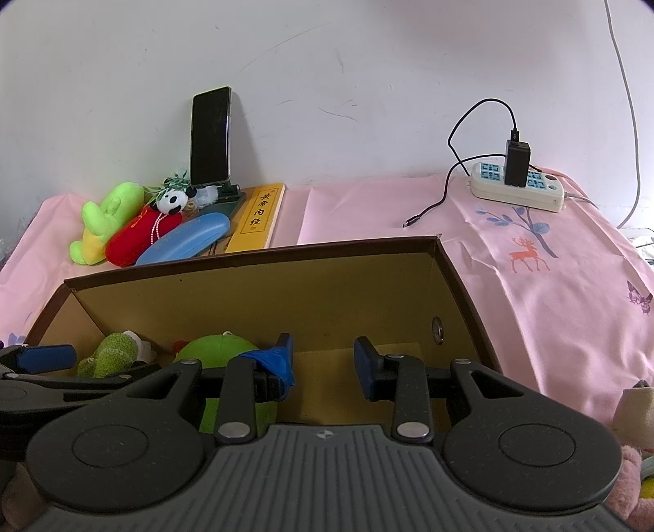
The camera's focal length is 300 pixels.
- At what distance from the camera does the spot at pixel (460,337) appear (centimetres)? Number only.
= 15.7
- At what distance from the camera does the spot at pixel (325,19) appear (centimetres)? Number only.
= 35.8
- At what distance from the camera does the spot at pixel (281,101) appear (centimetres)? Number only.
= 44.6
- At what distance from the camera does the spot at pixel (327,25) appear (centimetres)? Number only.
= 36.4
